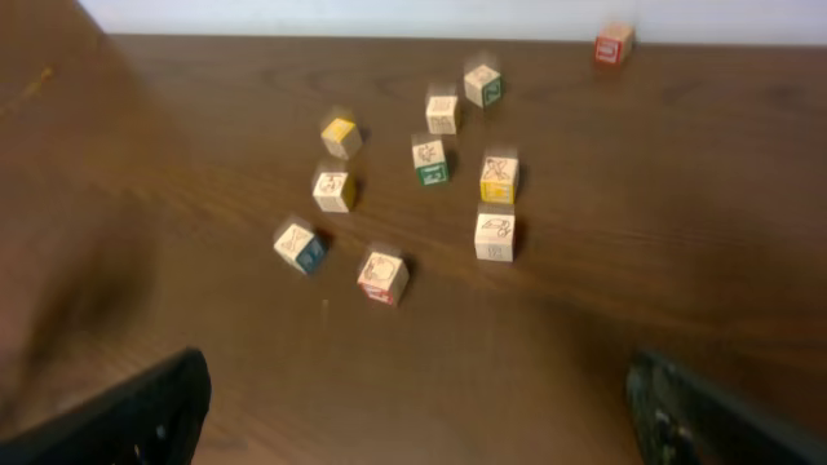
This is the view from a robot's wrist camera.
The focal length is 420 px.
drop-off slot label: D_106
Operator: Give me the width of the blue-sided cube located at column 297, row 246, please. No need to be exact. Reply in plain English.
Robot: About 5 cm, judging by the image.
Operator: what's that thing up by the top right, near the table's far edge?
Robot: a small red and white block
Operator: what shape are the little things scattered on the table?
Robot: cubes
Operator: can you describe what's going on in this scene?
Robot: several small blocks with coloured sides and printed markings are scattered across a dark brown wooden table. most of them are loosely grouped around the middle, with one off on its own near the far edge. two dark gripper fingers show at the bottom corners.
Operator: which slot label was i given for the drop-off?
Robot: the drop-off slot label is D_106.
